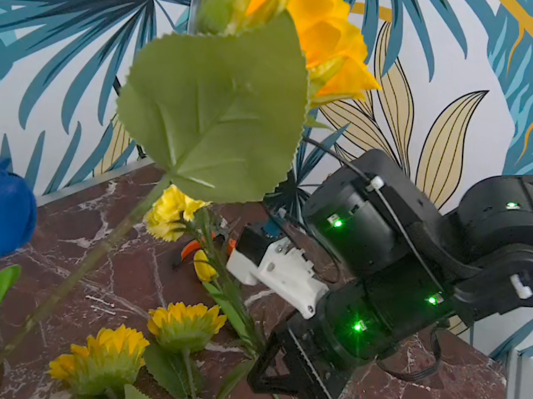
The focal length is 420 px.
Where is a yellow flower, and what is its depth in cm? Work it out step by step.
Location: (103, 365)
Edges: (87, 338), (114, 388)
Apparent size = √((114 − 87)² + (388 − 338)²) = 57 px
Physical size ≈ 5.5 cm
Distance from the camera = focal length × physical size / apparent size = 420 × 5.5 / 57 = 40.5 cm
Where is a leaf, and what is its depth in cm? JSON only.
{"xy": [214, 95], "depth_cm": 15.0}
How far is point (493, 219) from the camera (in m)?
0.261
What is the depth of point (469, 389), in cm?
61.4
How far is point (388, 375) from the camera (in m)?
0.589
